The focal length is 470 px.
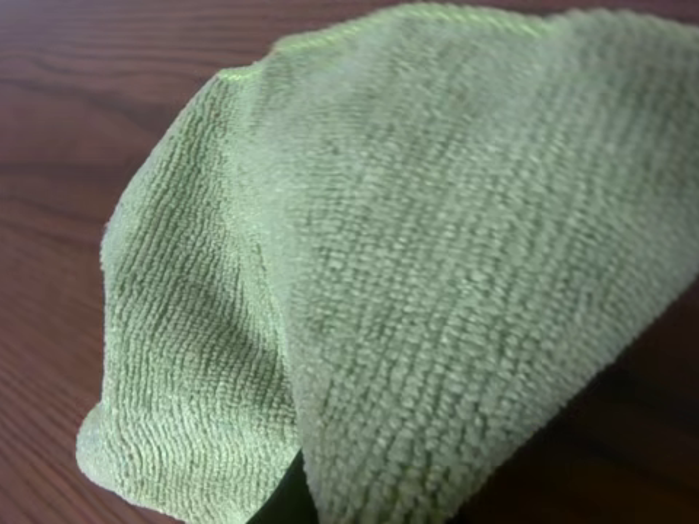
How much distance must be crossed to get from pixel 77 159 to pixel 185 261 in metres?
0.168

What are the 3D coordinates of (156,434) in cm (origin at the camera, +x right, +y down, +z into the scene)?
(-4.9, 4.4, 12.1)

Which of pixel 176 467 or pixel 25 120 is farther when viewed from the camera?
pixel 25 120

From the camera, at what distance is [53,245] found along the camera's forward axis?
238 millimetres

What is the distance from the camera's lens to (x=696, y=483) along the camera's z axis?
0.099 meters

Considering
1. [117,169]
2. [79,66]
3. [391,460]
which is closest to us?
[391,460]

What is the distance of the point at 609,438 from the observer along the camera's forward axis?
0.108 m

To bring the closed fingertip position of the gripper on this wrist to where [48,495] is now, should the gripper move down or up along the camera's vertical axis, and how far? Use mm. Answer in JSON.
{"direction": "down", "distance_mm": 58}

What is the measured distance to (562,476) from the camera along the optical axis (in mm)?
111

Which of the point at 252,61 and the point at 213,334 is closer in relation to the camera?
the point at 213,334

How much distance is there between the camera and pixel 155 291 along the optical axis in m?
0.125

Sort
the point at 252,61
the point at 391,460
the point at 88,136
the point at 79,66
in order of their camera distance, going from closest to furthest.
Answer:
the point at 391,460
the point at 252,61
the point at 88,136
the point at 79,66

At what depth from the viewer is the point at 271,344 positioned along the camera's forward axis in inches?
4.63

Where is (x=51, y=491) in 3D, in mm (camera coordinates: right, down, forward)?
(-117, 90, 186)

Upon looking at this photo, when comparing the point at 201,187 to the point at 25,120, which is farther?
the point at 25,120

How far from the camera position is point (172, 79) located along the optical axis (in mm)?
235

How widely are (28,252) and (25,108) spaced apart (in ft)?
0.370

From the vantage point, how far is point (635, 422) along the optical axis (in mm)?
107

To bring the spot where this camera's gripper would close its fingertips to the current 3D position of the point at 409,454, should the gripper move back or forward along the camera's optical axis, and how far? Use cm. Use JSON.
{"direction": "back", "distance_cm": 2.7}

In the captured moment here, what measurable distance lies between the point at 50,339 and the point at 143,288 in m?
0.124

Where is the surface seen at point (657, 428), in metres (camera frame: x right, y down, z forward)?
(0.070, 0.038, 0.105)

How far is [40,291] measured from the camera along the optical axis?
231 mm

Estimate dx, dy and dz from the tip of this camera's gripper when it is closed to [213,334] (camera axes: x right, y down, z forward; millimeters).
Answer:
(-36, -15, 27)

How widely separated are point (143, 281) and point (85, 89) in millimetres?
204

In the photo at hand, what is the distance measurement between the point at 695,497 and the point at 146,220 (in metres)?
0.146

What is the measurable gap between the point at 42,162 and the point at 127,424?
21.2 cm

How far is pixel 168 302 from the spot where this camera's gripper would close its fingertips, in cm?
6.2
